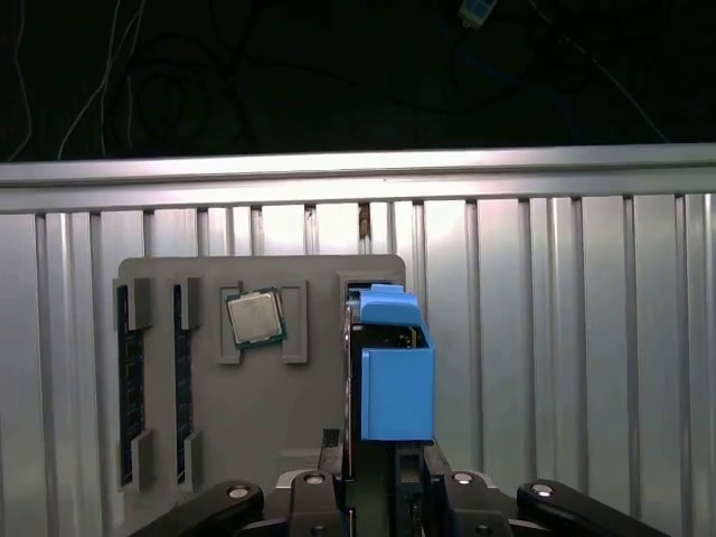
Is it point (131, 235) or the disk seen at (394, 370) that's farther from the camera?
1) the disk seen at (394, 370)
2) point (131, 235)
2
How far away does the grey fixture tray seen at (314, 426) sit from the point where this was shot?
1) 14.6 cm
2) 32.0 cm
2
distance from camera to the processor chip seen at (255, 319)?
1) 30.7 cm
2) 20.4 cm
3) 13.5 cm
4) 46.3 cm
1
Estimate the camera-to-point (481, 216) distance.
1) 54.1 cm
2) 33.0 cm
2
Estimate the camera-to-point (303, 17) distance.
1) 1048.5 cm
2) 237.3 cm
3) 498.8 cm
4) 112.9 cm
4
